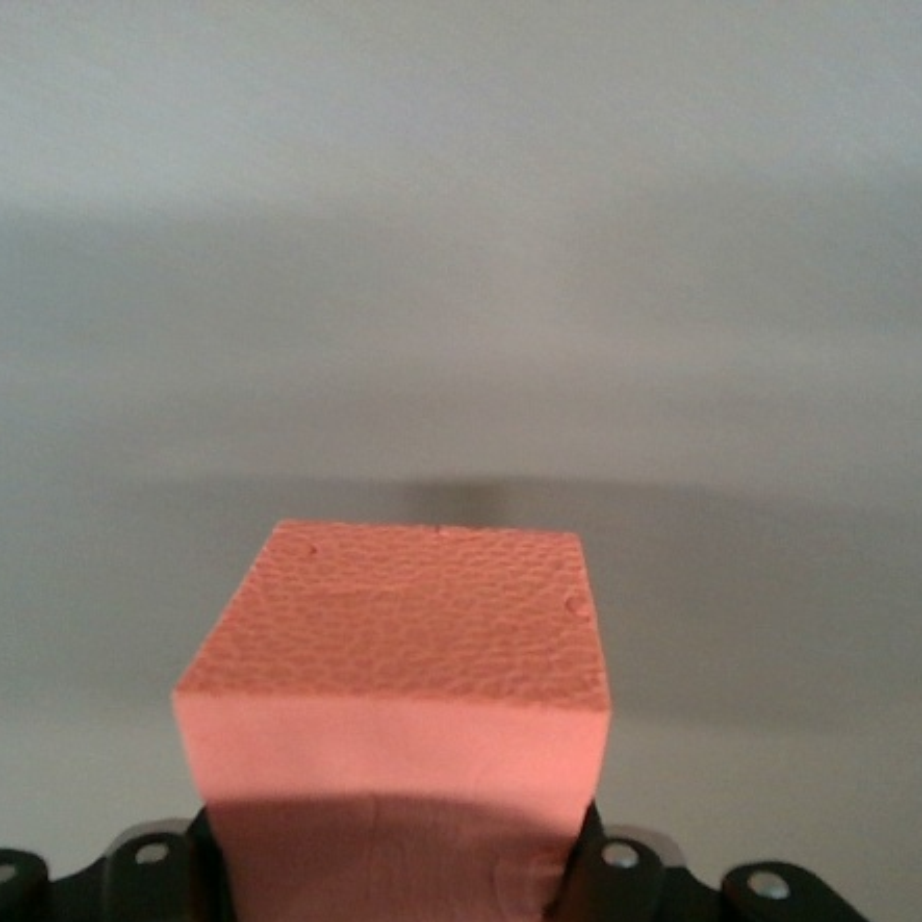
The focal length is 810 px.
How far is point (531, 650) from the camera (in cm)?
11.9
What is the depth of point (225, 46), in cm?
17.1
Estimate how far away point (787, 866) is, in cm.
11.0
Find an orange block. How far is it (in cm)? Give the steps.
Position in the image: (394, 698)
Edge pixels: (190, 760), (600, 760)
Apparent span = 600 - 190 = 410 px
True span: about 5.6 cm
Depth = focal length * true span / apparent span = 810 * 5.6 / 410 = 11.1 cm
